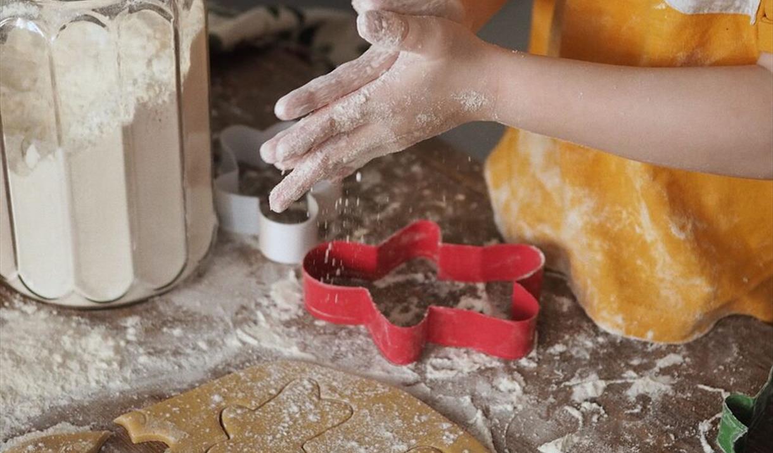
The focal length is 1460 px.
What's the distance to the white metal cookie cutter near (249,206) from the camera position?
about 76.6 centimetres

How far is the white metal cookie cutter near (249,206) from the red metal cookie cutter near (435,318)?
about 13.4 centimetres

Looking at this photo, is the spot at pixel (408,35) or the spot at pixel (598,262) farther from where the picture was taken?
the spot at pixel (598,262)

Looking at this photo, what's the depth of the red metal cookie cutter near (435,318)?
about 68.9 centimetres

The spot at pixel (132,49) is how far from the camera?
about 64.7 centimetres

